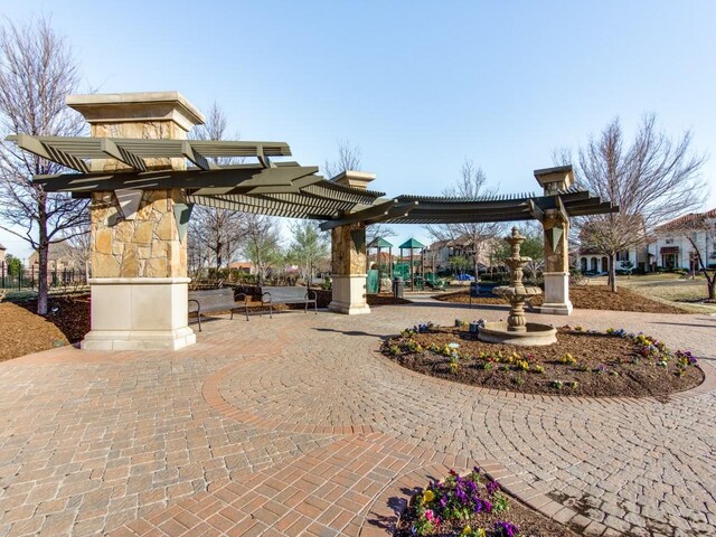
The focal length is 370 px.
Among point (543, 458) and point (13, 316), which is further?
point (13, 316)

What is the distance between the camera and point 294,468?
2.87 m

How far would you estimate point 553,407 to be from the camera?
4.16 meters

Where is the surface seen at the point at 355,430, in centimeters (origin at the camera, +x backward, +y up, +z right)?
(-356, -156, -3)

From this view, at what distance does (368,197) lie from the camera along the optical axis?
34.6ft

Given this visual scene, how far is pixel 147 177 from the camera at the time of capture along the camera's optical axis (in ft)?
21.6

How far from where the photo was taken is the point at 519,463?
2.97 meters

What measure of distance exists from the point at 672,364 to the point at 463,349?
304 centimetres

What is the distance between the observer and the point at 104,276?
22.2 feet

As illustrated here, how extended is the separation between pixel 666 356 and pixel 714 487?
3.74 m

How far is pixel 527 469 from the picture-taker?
2.89m

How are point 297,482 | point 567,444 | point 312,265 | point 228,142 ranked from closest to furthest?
point 297,482
point 567,444
point 228,142
point 312,265

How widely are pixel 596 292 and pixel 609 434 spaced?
538 inches

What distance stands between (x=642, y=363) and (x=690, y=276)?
120 feet

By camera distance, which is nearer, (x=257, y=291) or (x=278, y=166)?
(x=278, y=166)

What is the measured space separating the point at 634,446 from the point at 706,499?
750mm

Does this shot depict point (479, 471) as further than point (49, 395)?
No

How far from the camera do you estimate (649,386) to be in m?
4.72

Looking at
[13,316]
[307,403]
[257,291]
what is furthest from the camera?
[257,291]

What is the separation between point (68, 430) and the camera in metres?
3.48

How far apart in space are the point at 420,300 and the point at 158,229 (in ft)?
41.3

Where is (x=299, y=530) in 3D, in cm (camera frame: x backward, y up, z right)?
(-218, -155, -35)

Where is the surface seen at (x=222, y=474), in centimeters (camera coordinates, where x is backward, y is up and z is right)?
(-277, -155, -102)
